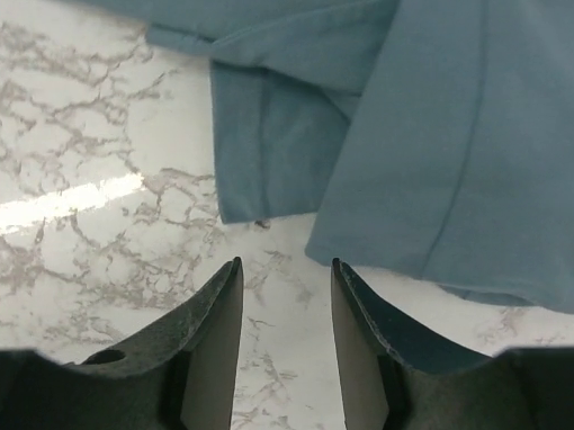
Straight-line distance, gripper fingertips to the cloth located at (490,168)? about 9.6 cm
